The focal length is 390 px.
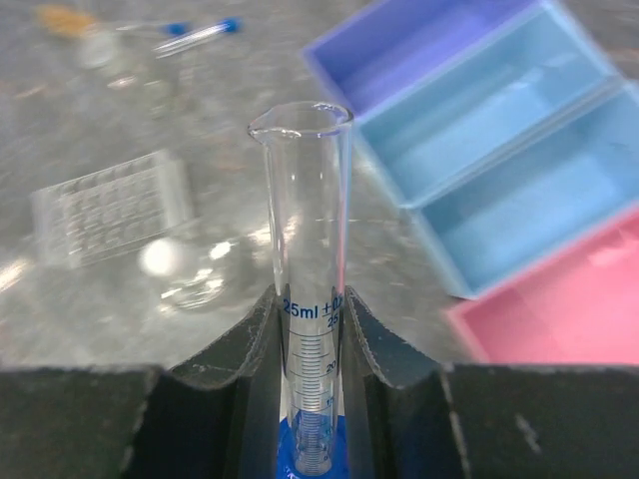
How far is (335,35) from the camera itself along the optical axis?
29.6 centimetres

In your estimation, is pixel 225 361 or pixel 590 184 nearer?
pixel 225 361

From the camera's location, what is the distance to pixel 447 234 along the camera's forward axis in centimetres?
33.0

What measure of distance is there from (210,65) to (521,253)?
343mm

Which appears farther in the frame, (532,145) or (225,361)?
(532,145)

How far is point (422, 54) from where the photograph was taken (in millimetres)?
353

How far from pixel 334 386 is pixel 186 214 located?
0.287 m

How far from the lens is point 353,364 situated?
0.277 feet

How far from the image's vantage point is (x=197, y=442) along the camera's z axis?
0.048m

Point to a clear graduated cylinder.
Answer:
[305, 250]

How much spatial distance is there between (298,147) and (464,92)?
0.292 meters

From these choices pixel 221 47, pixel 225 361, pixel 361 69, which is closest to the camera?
pixel 225 361

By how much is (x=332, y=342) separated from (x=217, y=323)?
0.846 feet

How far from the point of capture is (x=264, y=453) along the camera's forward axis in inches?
3.16

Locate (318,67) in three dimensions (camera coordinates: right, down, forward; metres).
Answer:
(0.000, -0.142, 0.319)

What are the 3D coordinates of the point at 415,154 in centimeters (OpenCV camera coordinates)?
(8.6, -7.6, 34.3)

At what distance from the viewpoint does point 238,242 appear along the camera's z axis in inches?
14.31

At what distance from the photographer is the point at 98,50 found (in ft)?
1.376
